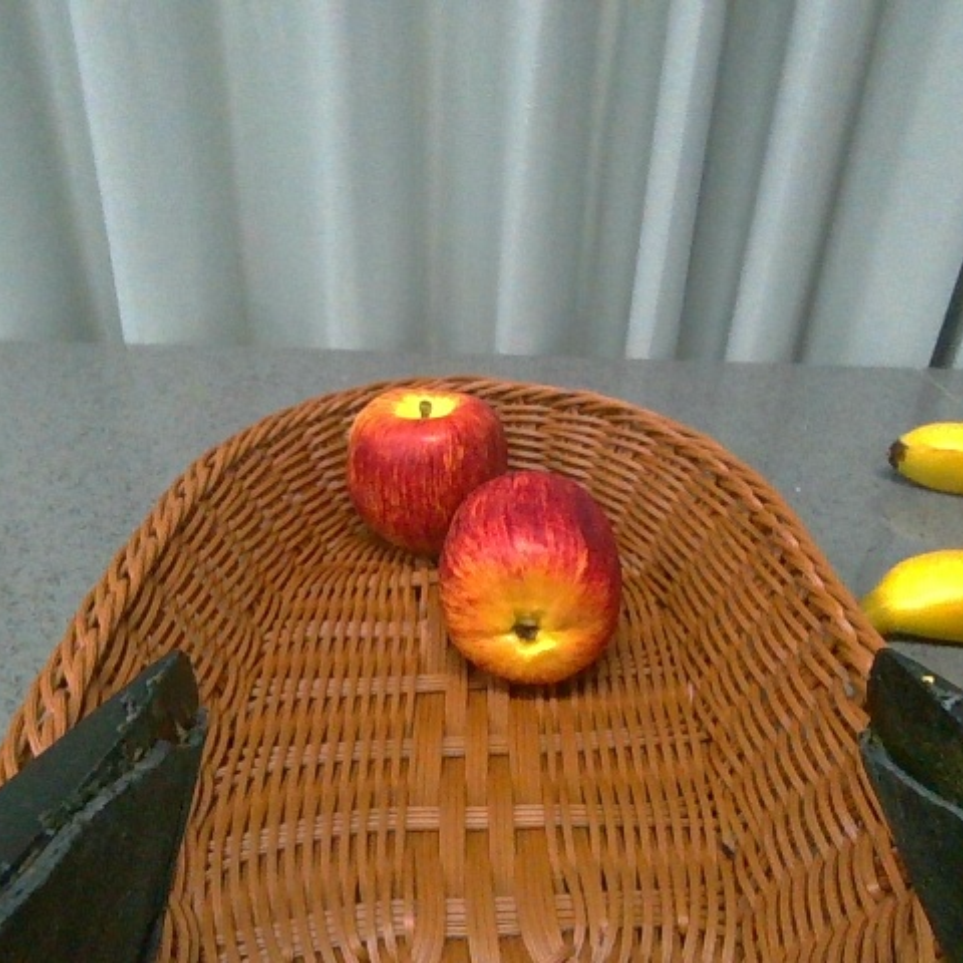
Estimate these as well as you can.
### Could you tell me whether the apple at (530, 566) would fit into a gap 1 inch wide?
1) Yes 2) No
2

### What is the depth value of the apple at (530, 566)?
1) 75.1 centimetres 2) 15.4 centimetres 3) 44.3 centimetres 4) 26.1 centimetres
4

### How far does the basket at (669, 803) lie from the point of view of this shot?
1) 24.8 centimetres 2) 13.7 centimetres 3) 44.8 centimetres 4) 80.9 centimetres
1

